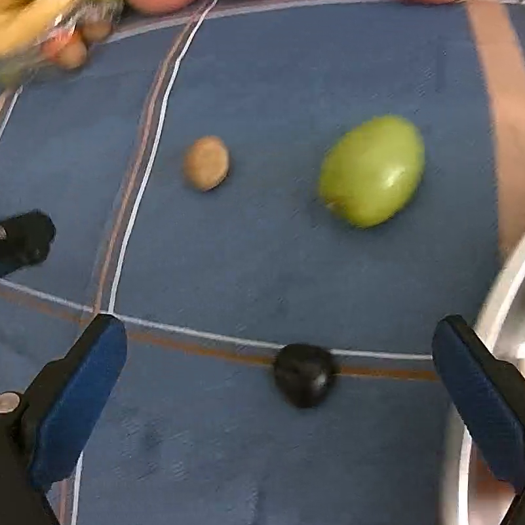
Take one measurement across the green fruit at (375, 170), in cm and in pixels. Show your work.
Actual size ≈ 3.7 cm
Edge pixels: (341, 138), (408, 201)
Apparent size = √((408 − 341)² + (201 − 138)²) = 92 px
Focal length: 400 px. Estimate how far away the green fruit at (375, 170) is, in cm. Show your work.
Depth = focal length × actual size / apparent size = 400 × 3.7 / 92 = 16.1 cm
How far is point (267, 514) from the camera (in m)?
0.131
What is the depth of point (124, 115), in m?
0.249
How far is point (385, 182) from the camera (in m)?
0.151
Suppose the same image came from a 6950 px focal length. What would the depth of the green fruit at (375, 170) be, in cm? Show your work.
Depth = focal length × actual size / apparent size = 6950 × 3.7 / 92 = 279.5 cm
